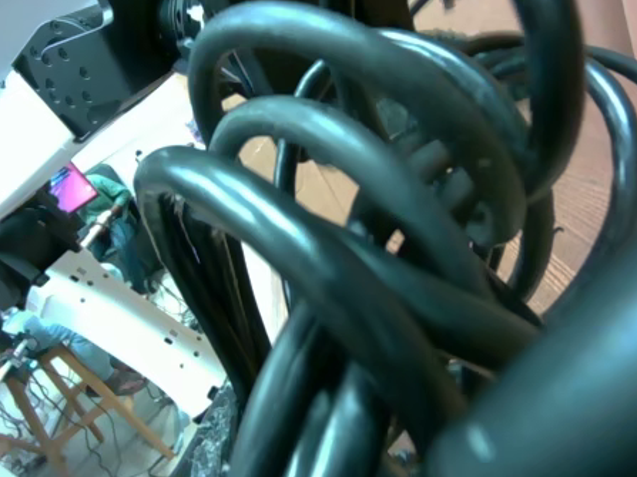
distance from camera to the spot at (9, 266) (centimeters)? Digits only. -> 38.1
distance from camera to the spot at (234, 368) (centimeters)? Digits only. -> 11.4
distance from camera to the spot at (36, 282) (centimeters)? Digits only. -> 39.3
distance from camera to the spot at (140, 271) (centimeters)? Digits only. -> 323.1
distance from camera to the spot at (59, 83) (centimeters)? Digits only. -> 24.8
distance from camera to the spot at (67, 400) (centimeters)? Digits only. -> 186.7
